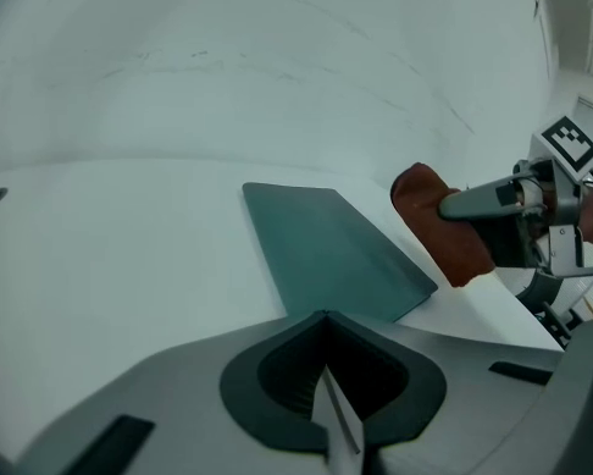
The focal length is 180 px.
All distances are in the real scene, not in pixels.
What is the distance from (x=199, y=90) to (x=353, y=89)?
294mm

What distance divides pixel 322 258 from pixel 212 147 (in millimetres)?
292

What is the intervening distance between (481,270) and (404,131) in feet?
1.465

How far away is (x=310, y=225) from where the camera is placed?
0.201 meters

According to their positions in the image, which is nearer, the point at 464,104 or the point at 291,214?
the point at 291,214

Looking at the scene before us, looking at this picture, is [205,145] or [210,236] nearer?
[210,236]

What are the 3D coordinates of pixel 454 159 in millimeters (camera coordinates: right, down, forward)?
(629, -317, 542)

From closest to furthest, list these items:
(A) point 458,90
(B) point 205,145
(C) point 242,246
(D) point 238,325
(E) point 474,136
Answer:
1. (D) point 238,325
2. (C) point 242,246
3. (B) point 205,145
4. (A) point 458,90
5. (E) point 474,136

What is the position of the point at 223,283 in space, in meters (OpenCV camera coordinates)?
(-0.055, 0.035, 0.137)

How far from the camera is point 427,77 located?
1.013 feet

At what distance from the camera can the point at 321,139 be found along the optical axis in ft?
1.193

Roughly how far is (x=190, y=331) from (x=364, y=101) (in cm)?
47.1

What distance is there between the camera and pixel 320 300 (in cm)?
14.2

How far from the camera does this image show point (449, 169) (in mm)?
567

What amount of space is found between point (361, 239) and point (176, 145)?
13.51 inches

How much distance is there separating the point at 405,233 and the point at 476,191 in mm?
149

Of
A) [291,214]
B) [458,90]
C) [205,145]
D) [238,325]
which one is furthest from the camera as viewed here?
[458,90]

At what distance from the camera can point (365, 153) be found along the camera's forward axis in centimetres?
41.6

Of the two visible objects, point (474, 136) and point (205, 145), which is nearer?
point (205, 145)

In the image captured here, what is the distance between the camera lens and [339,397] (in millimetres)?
88

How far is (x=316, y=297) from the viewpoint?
0.144 metres

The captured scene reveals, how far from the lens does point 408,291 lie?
15.1cm

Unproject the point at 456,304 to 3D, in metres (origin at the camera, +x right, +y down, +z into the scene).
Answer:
(0.183, 0.082, 0.160)
